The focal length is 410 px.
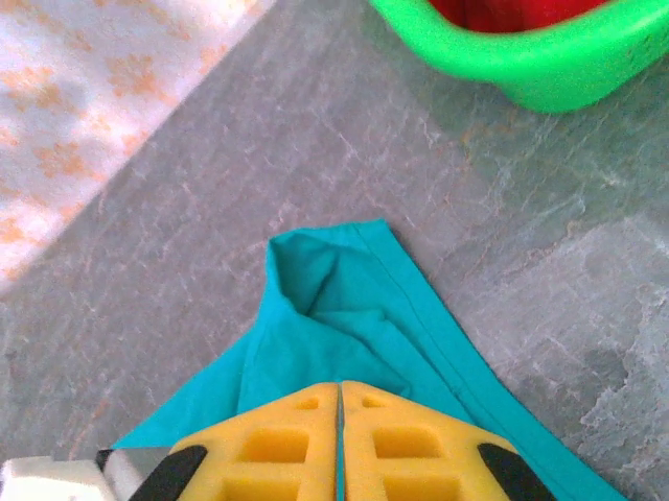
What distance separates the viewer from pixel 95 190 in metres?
0.49

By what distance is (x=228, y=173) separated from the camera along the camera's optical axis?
36.1cm

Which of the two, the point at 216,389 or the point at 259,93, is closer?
the point at 216,389

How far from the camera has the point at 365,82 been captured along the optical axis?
303 mm

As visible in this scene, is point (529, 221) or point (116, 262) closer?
point (529, 221)

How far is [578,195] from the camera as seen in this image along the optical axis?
20.5cm

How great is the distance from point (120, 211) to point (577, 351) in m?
0.44

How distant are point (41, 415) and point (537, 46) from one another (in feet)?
1.75

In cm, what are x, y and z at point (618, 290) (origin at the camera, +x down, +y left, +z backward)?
(2.0, -12.8, -18.6)

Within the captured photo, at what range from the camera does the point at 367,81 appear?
0.989 feet

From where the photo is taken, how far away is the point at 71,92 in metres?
0.42

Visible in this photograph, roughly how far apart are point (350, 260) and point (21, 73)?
38.7 cm

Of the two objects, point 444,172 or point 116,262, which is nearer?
point 444,172

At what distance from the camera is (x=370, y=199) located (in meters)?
0.27

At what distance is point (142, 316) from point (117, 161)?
0.21 meters

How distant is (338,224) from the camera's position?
0.28 meters

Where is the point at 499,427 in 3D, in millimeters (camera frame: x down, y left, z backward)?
(87, -77, -196)
